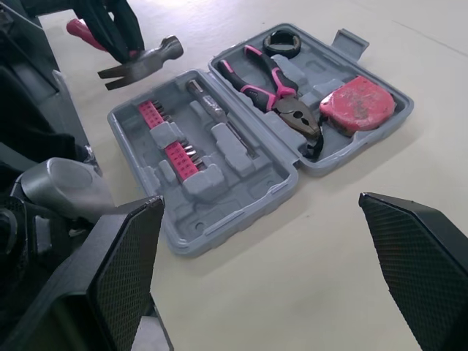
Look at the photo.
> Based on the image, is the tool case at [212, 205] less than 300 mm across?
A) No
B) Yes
B) Yes
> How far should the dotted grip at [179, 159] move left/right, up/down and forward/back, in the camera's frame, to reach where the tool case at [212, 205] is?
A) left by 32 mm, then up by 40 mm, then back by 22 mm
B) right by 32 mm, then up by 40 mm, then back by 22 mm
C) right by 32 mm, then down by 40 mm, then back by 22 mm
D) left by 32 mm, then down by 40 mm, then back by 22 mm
C) right by 32 mm, then down by 40 mm, then back by 22 mm
